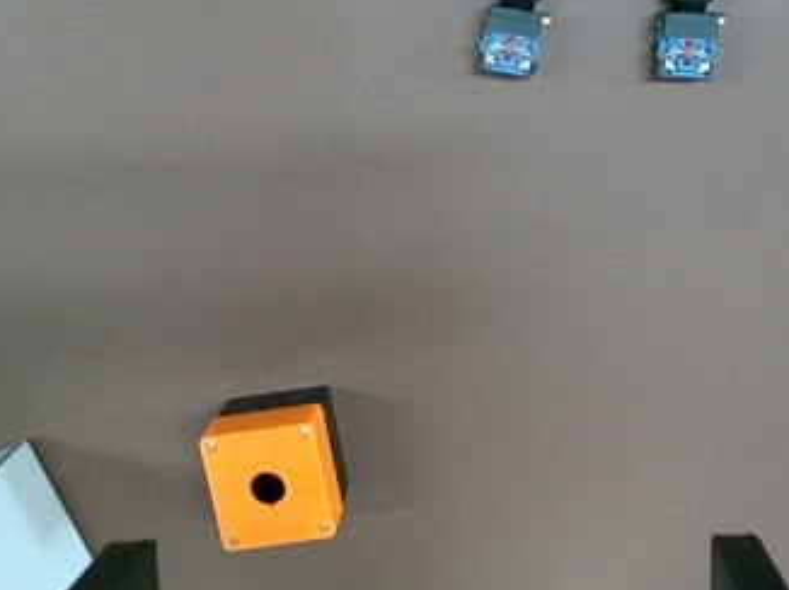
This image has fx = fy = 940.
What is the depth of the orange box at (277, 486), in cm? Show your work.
Physical size ≈ 9.6 cm
Endpoints: (260, 396), (288, 543)
Size in the image = √((288 − 260)² + (543 − 396)²) = 150 px
Distance = focal length × physical size / size in the image = 940 × 9.6 / 150 = 60.2 cm
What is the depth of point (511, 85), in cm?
59.4
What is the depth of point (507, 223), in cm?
61.2
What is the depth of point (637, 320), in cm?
62.6
